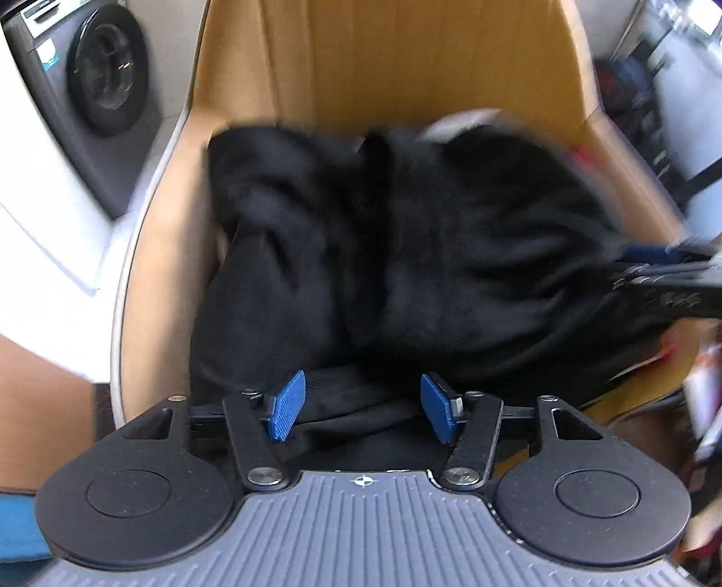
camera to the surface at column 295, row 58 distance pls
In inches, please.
Looks like 11.1 inches.
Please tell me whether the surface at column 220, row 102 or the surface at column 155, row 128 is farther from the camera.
Farther: the surface at column 155, row 128
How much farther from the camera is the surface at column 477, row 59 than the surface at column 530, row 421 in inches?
by 8.0 inches
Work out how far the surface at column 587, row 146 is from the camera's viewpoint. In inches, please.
Roughly 11.2 inches from the viewpoint.
